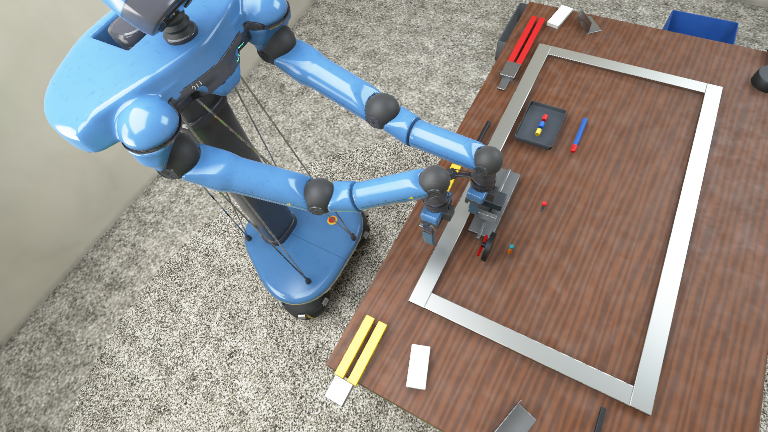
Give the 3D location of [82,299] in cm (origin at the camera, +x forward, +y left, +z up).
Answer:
(219.9, 158.0, -43.7)

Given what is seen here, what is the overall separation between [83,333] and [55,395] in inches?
11.38

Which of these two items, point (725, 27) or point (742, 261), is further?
point (725, 27)

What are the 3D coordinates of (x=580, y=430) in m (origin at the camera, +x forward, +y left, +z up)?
(1.017, -0.476, -0.520)

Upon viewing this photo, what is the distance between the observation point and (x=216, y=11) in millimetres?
1000

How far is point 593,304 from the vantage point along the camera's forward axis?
116.2cm

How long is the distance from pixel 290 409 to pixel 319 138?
4.992 ft

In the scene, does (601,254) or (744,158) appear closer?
(601,254)

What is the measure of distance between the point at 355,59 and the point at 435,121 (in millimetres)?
800

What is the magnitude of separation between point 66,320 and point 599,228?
249.1 centimetres

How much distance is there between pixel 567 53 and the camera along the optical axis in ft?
5.346

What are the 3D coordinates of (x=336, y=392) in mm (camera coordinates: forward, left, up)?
(1096, 124, -461)

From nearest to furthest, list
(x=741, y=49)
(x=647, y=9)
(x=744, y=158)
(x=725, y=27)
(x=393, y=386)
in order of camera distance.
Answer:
(x=393, y=386) < (x=744, y=158) < (x=741, y=49) < (x=725, y=27) < (x=647, y=9)

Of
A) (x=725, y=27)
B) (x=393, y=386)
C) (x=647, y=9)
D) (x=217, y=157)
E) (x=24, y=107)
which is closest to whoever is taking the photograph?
(x=217, y=157)

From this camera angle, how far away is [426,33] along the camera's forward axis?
116.91 inches

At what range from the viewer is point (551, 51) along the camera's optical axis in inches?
64.70

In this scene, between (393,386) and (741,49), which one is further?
(741,49)

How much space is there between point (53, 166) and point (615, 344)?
2.442 meters

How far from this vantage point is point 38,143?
6.288 ft

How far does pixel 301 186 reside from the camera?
1089 mm

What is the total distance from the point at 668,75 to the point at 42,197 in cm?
275.4

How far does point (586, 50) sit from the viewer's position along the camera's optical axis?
5.403ft

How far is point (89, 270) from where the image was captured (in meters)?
2.281
